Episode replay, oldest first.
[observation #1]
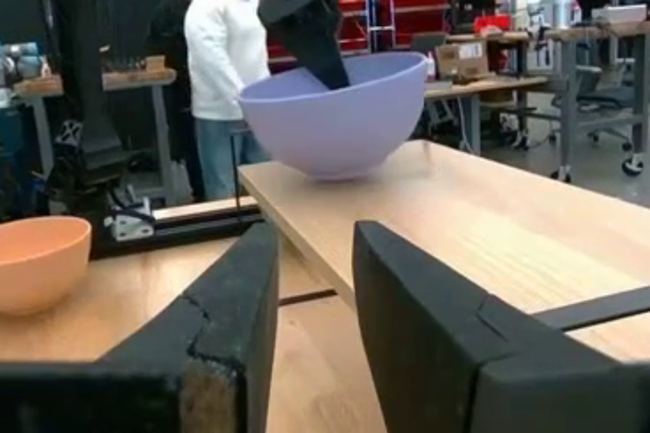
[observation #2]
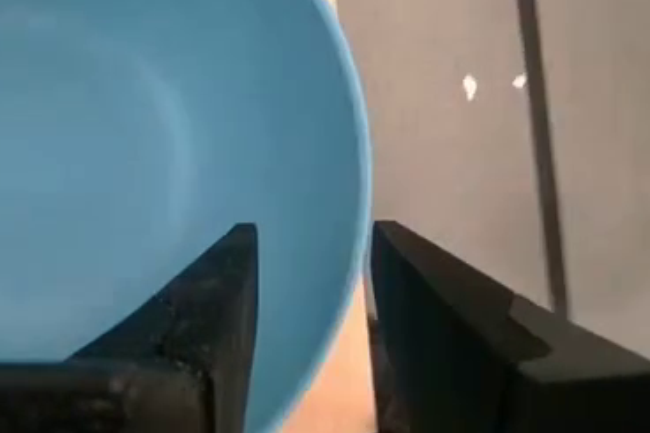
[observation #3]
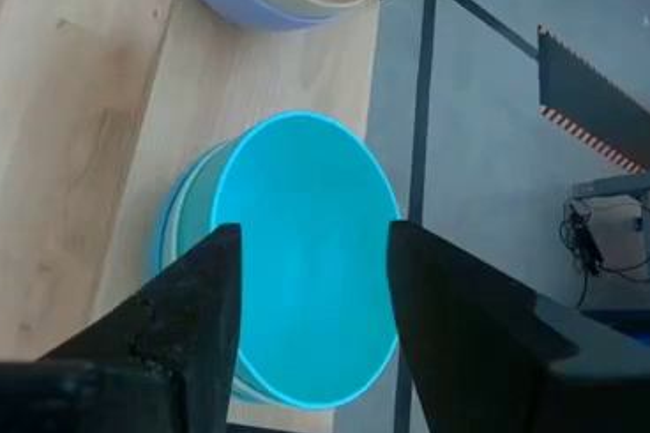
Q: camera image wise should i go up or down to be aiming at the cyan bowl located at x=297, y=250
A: Nudge it down.
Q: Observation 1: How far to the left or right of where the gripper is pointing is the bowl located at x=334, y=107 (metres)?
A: Roughly 0.041 meters right for the bowl located at x=334, y=107.
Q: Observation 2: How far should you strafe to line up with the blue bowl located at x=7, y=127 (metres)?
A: Something like 0.087 meters left.
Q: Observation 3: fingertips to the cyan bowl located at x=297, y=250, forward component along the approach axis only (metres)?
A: About 0.245 meters, forward only.
